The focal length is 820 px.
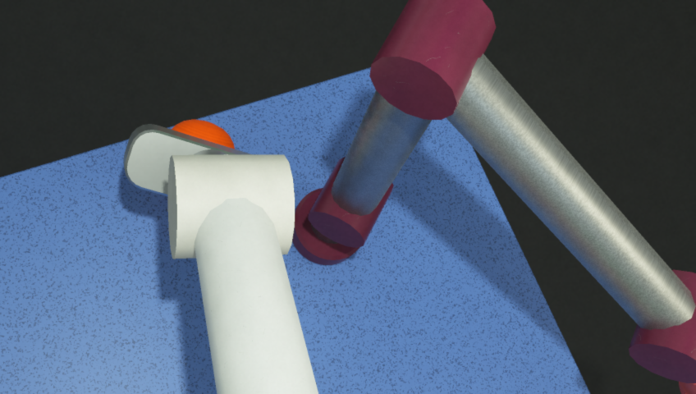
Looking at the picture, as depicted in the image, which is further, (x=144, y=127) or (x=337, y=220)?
(x=337, y=220)

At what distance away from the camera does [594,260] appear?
65.5 centimetres

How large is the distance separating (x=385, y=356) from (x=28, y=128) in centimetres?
107.0

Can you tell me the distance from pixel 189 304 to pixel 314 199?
188mm

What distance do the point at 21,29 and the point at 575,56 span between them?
1363 mm

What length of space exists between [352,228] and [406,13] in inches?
12.42

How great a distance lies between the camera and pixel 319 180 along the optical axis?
39.92 inches

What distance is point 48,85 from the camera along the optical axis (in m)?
1.737

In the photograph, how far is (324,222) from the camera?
87.3 cm

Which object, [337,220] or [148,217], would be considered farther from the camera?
[148,217]

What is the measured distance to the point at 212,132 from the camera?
2.844ft

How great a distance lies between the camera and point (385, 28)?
6.614 feet

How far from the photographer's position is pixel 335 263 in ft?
3.213

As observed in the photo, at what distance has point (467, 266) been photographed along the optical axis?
1.035 metres

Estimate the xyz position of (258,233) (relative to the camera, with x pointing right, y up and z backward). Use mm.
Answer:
(-66, -27, -605)

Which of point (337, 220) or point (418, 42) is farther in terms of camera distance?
point (337, 220)

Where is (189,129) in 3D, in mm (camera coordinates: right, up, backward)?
(-168, 72, -863)

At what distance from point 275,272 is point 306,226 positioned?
0.374 metres

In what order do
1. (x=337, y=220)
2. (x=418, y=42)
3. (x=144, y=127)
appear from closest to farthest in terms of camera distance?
(x=418, y=42), (x=144, y=127), (x=337, y=220)

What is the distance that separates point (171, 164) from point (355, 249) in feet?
1.159

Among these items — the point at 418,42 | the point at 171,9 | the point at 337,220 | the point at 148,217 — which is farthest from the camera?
the point at 171,9

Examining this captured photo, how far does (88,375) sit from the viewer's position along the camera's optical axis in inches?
34.33

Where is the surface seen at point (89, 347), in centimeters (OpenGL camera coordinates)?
(-27.9, -16.3, -88.1)
